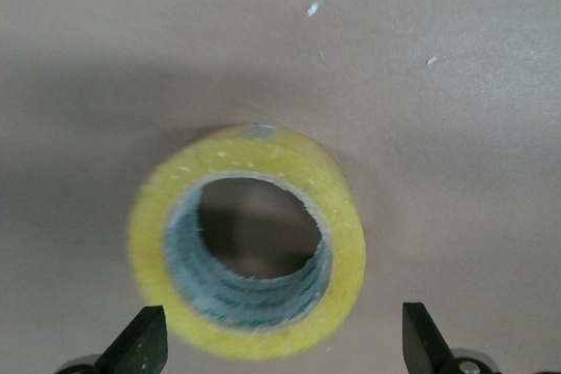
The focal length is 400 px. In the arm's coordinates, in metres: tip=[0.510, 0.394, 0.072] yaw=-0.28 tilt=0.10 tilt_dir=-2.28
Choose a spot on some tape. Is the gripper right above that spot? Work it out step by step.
Tape: at (250, 255)
Spot straight below the gripper: (296, 246)
Error right in the picture ~ -0.027 m
Error up in the picture ~ -0.006 m
Picture right, in the arm's axes = (cos(yaw), sin(yaw)) = (cos(-0.28), sin(-0.28)) = (0.961, -0.276)
Picture up, in the arm's axes = (-sin(yaw), cos(yaw)) = (0.276, 0.961)
Move = error right * picture right + error up * picture up = -0.027 * (0.961, -0.276) + (-0.006) * (0.276, 0.961) = (-0.028, 0.002) m
New position = tip + move = (0.510, 0.394) + (-0.028, 0.002) = (0.482, 0.396) m
Length of the move = sqrt((-0.028)**2 + 0.002**2) = 0.028 m
Lined up (within 0.02 m)? 0.028 >= 0.02, so no
